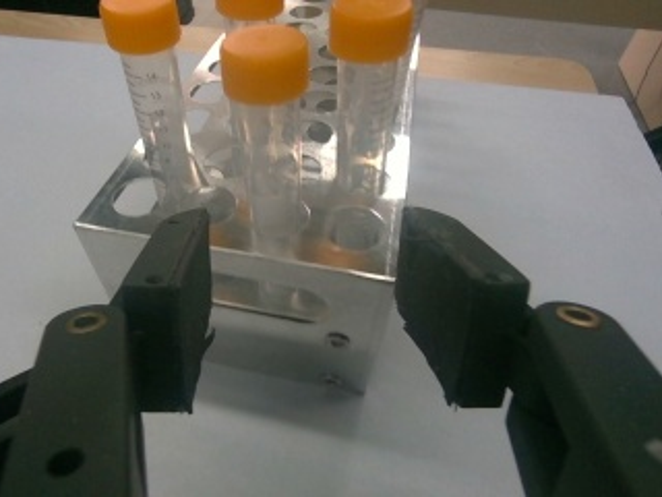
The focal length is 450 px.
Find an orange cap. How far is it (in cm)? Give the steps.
Pixel: (139, 21)
Opposite edges: (104, 27), (178, 27)
Apparent span = 178 − 104 = 74 px
Actual span ≈ 2.0 cm
Depth = focal length × actual span / apparent span = 450 × 2.0 / 74 = 12.2 cm
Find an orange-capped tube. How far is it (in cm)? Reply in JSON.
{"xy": [265, 50], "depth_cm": 10.2}
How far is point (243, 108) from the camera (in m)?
0.11
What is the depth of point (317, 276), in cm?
13.1
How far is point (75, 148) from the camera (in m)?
0.29
